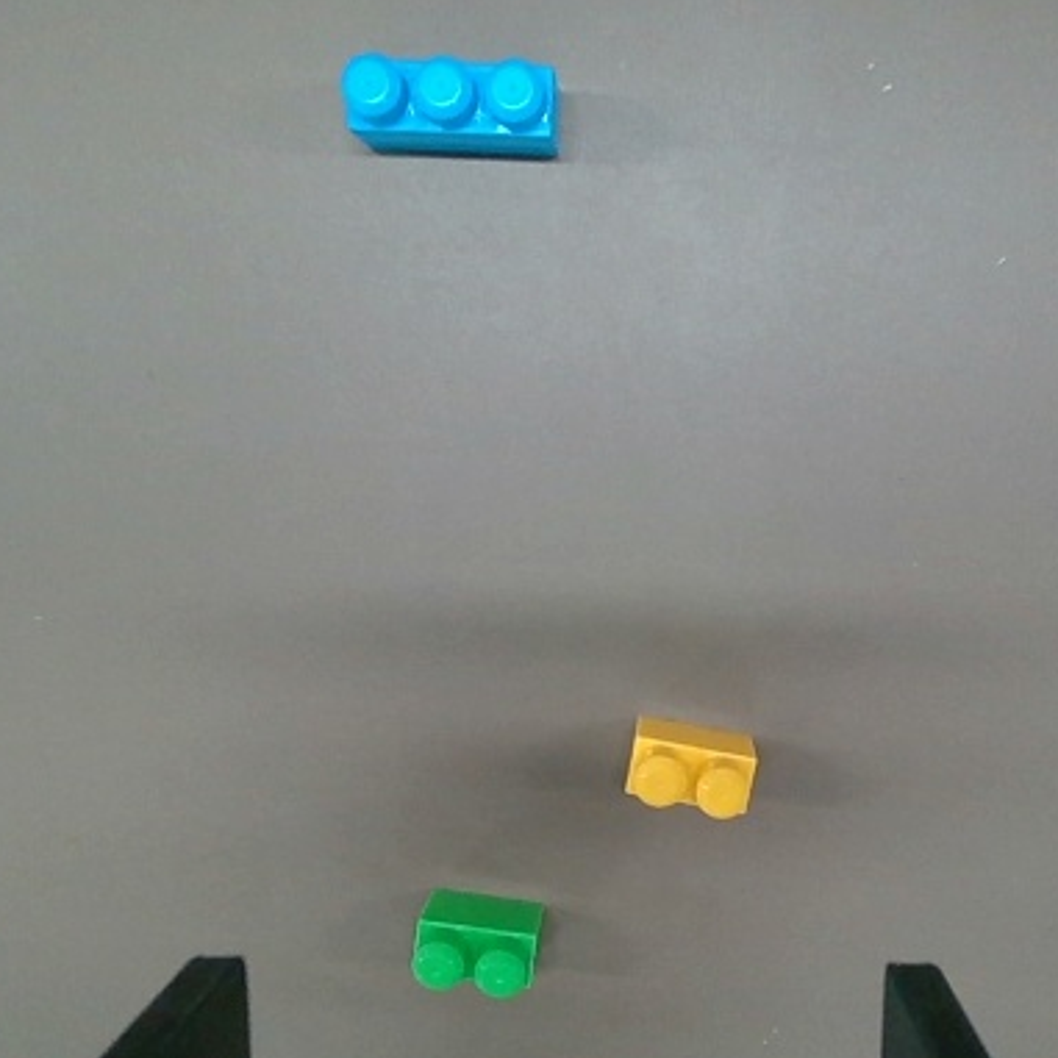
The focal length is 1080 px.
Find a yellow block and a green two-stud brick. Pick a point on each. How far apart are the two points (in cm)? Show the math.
Yellow block: at (692, 767), depth: about 53.9 cm
Green two-stud brick: at (481, 942), depth: about 55.5 cm
Offset in the image plane: about 14.3 cm
Depth offset = 55.5 - 53.9 = 1.6 cm
Straight-line distance = sqrt(offset in the image plane^2 + depth offset^2) = sqrt(14.3^2 + 1.6^2) = 14.4 cm
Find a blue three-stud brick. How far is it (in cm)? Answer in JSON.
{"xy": [454, 101], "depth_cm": 47.8}
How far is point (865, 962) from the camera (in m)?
0.600
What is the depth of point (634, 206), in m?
0.533
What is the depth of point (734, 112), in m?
0.525
